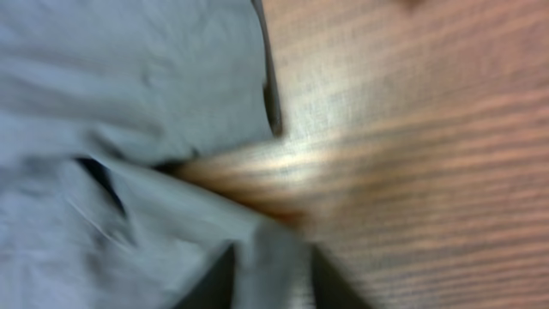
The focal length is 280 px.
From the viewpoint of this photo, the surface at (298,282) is 16 centimetres away.
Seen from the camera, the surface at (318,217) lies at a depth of 16 centimetres.
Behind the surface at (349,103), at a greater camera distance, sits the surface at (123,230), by 3 centimetres.
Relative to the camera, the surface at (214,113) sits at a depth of 17 centimetres.
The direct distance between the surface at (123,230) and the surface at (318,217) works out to 13 centimetres.
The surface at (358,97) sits 15 centimetres from the camera.
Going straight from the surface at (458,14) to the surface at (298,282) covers 17 centimetres.
